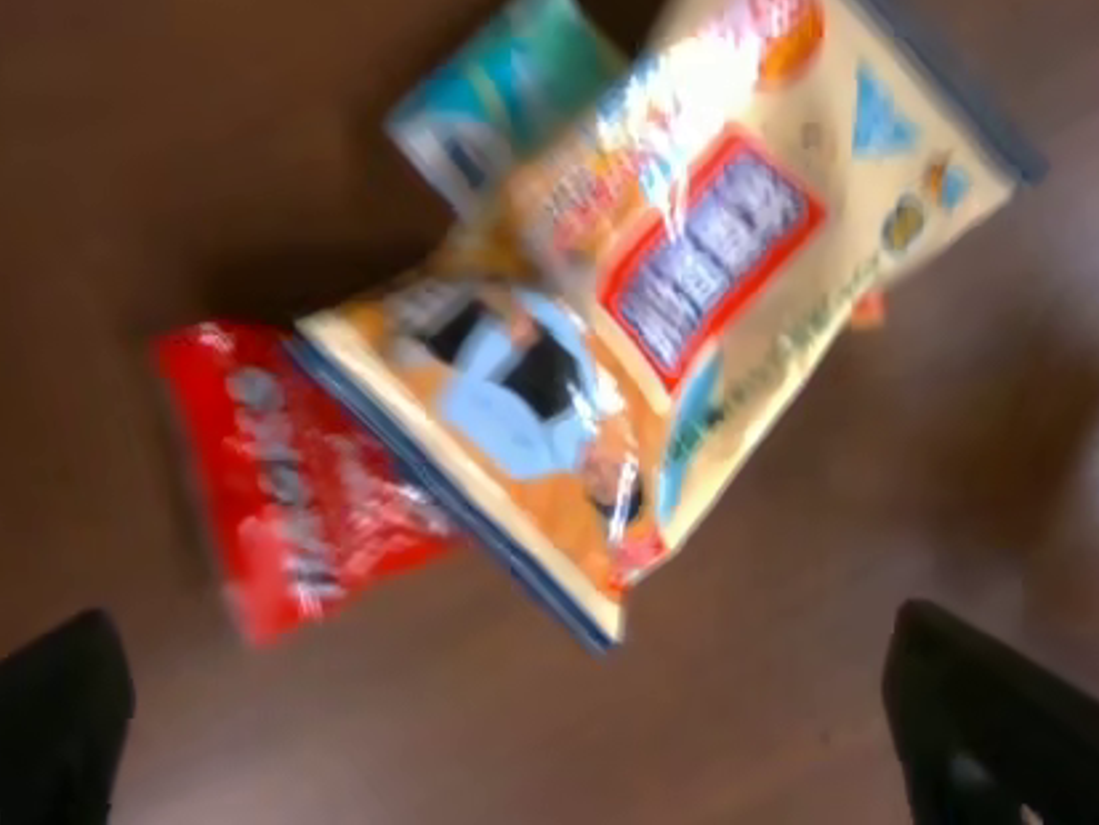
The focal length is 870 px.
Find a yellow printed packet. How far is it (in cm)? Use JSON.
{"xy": [573, 381], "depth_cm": 25.2}
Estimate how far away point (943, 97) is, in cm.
27.9
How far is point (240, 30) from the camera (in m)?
0.32
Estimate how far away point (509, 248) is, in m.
0.26
